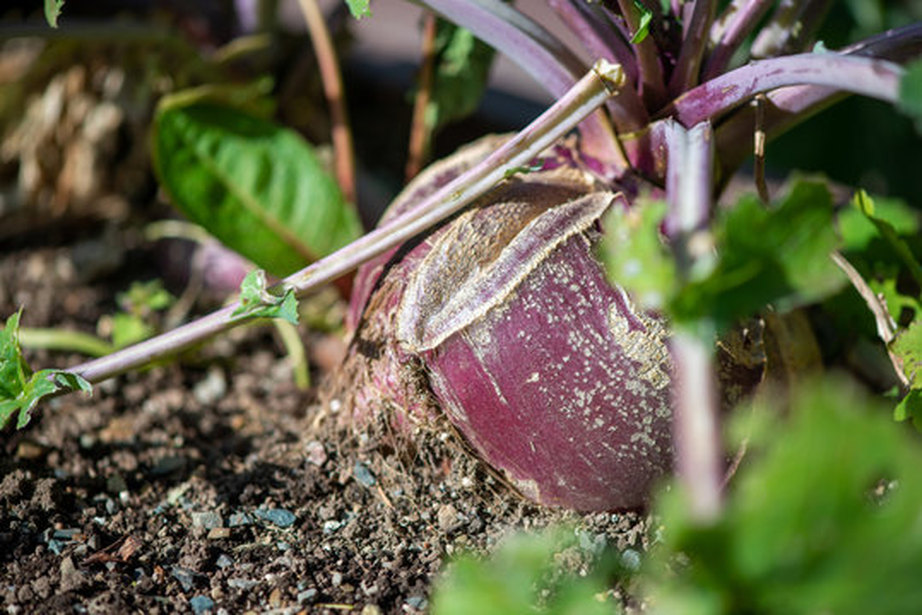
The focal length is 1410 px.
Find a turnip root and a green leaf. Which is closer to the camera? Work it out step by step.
Turnip root: at (520, 340), depth ≈ 41.2 cm
Green leaf: at (250, 185), depth ≈ 52.2 cm
Compare the depths: 41.2 < 52.2
Answer: turnip root
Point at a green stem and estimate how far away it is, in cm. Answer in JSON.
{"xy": [394, 231], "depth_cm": 42.4}
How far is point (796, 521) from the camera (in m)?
0.297
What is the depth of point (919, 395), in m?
0.422
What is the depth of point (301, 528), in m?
0.430
